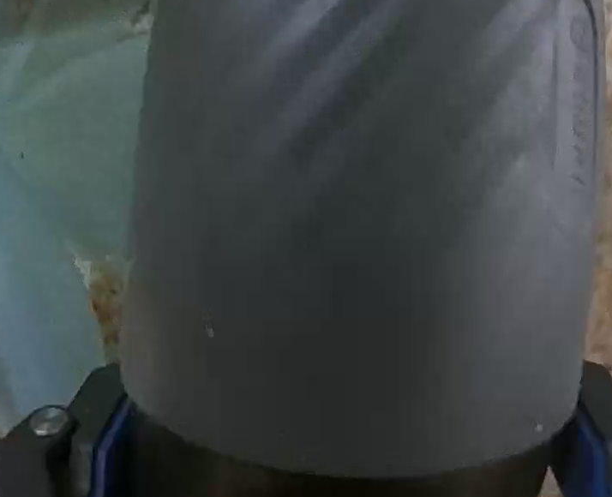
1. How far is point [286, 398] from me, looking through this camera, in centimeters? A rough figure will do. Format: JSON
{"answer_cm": 7}
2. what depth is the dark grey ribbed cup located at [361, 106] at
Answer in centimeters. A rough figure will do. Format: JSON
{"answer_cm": 7}
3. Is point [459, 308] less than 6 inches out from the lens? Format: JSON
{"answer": true}
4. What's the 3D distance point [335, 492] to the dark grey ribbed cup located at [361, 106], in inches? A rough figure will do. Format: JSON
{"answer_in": 2}
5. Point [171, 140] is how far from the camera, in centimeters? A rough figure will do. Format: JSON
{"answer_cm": 8}
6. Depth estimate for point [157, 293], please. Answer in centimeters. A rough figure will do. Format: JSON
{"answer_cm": 8}
